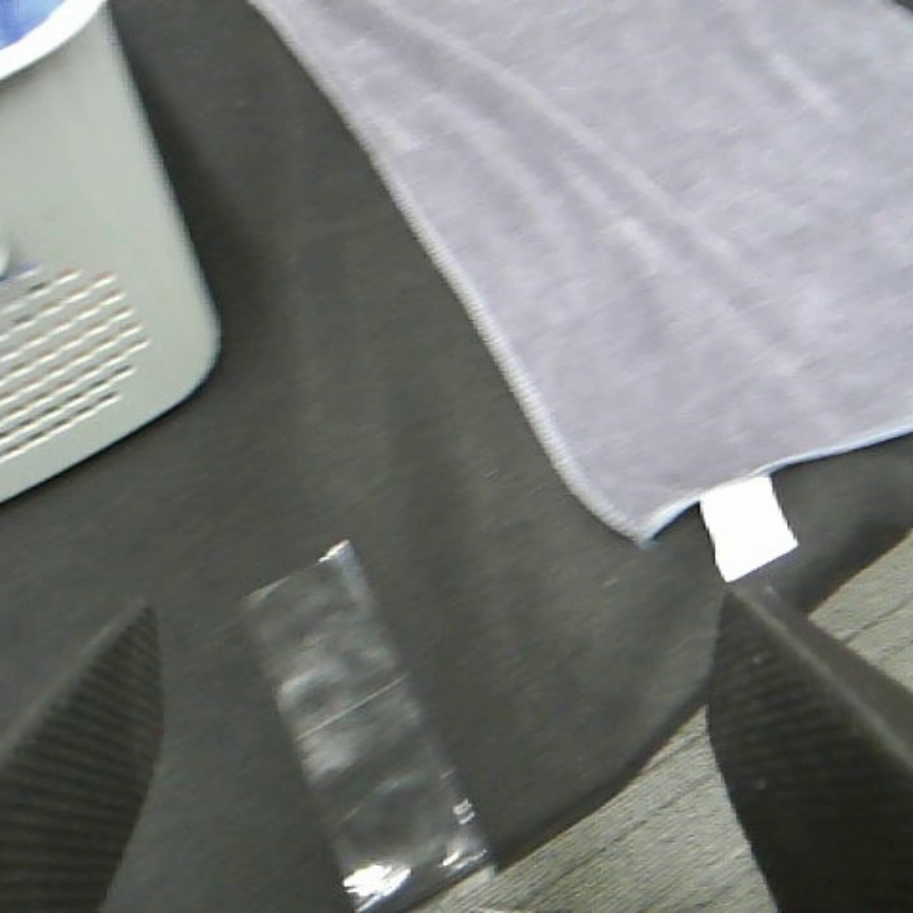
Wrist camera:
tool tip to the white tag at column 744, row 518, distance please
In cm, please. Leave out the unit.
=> 28.3
